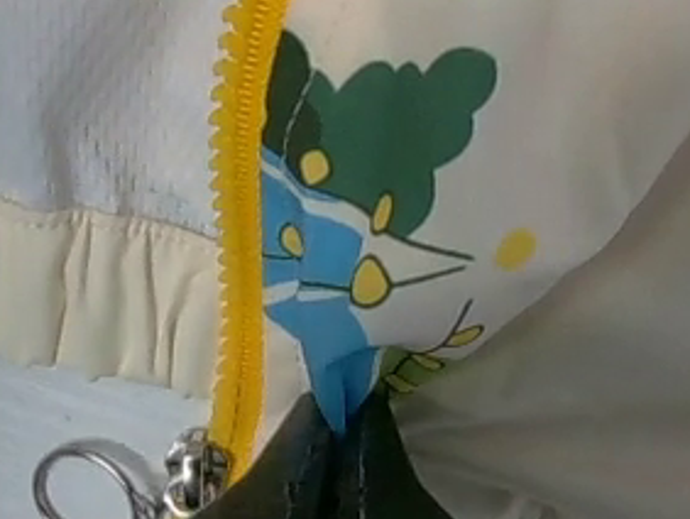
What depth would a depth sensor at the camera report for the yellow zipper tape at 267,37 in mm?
122 millimetres

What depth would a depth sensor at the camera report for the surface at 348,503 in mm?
101 millimetres

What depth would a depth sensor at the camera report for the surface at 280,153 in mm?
124 millimetres

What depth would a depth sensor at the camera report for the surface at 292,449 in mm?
118 millimetres

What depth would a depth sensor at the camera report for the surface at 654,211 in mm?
130 millimetres

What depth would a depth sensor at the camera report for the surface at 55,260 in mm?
144 millimetres

